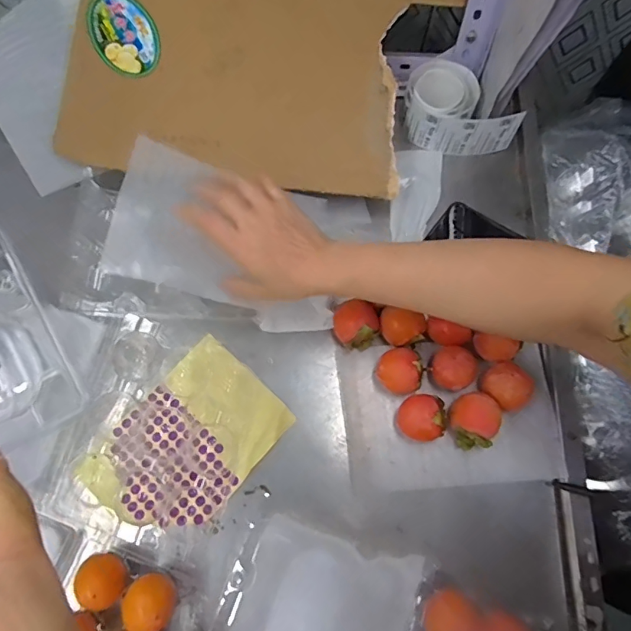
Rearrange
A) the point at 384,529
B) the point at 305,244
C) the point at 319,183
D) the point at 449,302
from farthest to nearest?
the point at 319,183 > the point at 384,529 > the point at 305,244 > the point at 449,302

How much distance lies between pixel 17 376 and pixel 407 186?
45.6 centimetres

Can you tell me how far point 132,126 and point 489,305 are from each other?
42.6cm

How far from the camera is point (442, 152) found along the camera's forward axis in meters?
0.56

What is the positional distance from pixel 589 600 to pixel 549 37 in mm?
491

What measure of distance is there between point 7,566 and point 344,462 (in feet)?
1.01

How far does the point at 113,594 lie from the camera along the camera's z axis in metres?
0.40

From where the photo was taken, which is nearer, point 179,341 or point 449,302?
point 449,302

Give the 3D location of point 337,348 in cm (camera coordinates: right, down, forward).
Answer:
(2.3, 3.5, 49.4)

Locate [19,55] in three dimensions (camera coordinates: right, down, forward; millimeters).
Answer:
(-337, -296, 532)

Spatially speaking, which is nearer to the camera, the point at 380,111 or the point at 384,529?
the point at 384,529

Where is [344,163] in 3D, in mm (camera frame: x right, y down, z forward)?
(32, -170, 523)

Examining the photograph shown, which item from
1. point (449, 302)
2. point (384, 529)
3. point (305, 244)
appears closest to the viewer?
point (449, 302)

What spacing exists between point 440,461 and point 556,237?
0.27 meters

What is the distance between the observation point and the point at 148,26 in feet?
1.71

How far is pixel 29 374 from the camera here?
0.45m

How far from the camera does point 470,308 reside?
356mm

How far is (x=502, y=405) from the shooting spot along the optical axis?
0.45m

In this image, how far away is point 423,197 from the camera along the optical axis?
54.5cm

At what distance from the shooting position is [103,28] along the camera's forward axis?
51.8 cm

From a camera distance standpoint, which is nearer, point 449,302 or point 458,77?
point 449,302

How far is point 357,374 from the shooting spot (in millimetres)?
490

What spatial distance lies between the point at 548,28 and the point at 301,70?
0.848ft
